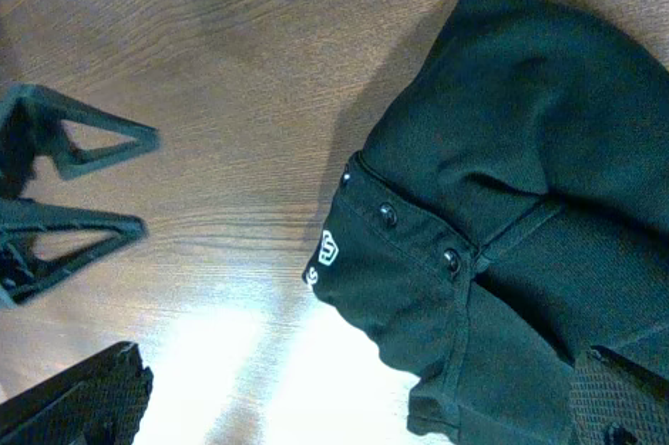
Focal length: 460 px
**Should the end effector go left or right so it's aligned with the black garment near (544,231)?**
right

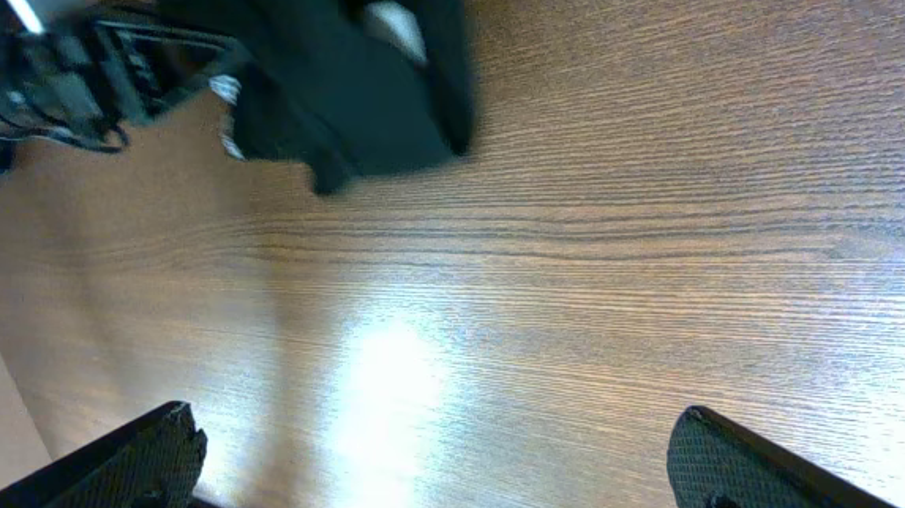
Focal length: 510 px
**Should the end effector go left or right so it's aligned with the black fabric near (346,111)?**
left

